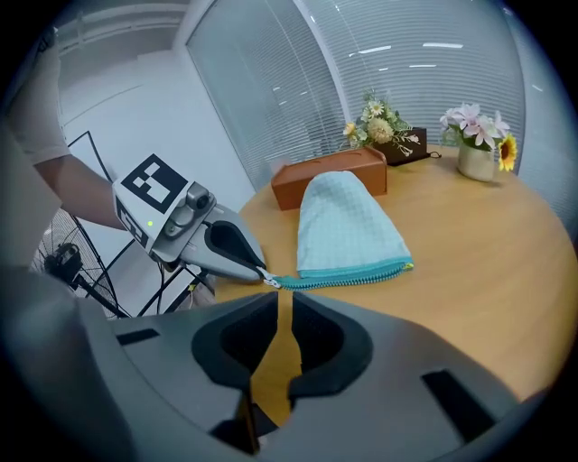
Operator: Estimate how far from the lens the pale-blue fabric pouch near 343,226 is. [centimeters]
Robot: About 18.5 centimeters
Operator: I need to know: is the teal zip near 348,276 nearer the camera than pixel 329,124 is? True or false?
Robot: True
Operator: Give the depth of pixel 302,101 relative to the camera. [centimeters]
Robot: About 68.8 centimeters
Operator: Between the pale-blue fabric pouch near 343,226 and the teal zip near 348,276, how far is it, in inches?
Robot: About 2.9 inches
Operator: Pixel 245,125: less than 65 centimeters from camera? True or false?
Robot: False
